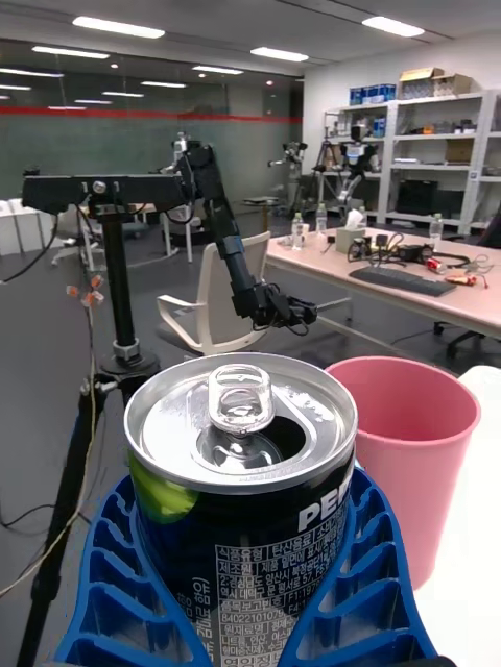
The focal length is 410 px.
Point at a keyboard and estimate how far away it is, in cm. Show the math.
Location: (396, 278)
Edges: (355, 270), (451, 290)
Size in pixels = √((451 - 355)² + (290 - 270)²) = 98 px
Physical size ≈ 42.5 cm
Depth = focal length × physical size / size in pixels = 410 × 42.5 / 98 = 177.8 cm
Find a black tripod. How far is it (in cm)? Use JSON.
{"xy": [127, 367], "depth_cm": 69.3}
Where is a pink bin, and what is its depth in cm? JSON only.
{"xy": [416, 434], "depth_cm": 49.5}
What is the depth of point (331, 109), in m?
7.31
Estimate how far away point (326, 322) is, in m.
3.29
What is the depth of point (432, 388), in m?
0.47
